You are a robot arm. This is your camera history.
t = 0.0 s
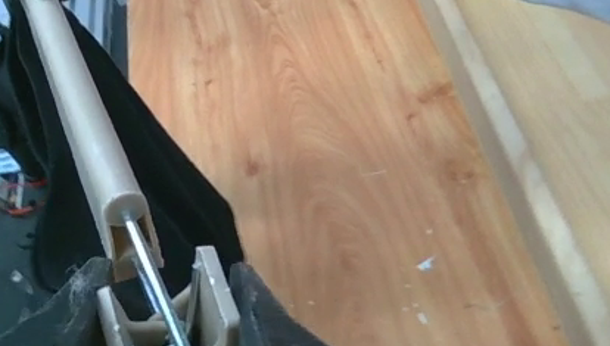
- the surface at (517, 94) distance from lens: 54.2 cm
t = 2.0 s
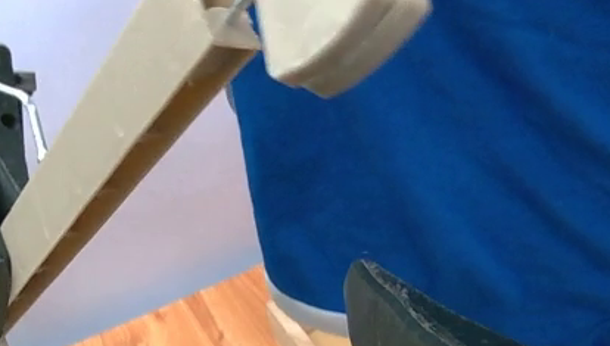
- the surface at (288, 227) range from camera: 26.5 cm
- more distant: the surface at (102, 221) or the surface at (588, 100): The surface at (588, 100)
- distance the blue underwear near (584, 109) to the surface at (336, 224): 9.7 cm
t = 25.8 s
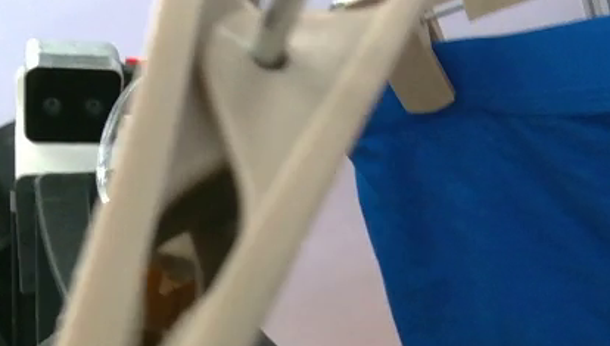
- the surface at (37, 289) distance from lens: 24.2 cm
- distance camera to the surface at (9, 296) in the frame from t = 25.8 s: 33.2 cm
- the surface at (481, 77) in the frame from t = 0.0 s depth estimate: 50.1 cm
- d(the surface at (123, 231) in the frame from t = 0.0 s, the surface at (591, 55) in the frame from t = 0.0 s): 50.6 cm
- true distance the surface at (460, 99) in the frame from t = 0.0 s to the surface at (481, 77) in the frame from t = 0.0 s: 5.7 cm
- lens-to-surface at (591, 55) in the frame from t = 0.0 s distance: 55.1 cm
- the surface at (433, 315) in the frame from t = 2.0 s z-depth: 11.2 cm
